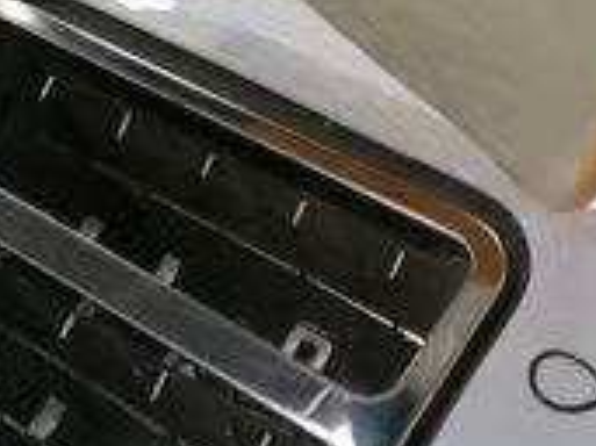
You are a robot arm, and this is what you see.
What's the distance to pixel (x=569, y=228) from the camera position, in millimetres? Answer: approximately 200 mm
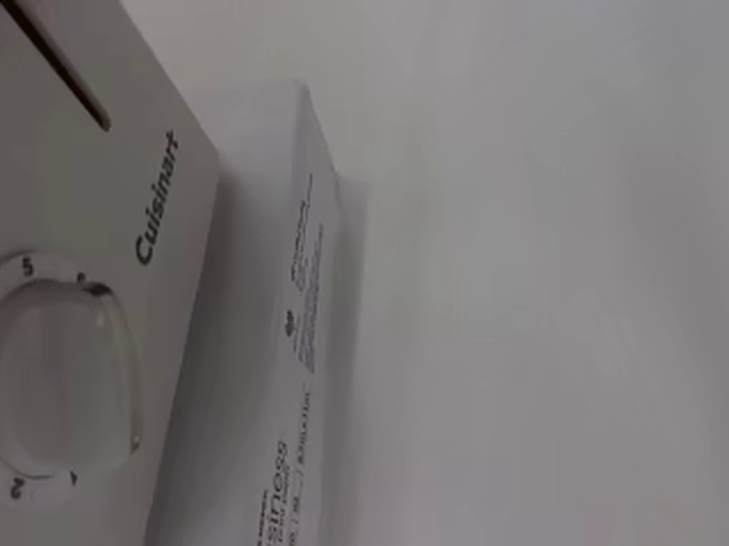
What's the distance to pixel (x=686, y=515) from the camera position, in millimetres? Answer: approximately 213 mm
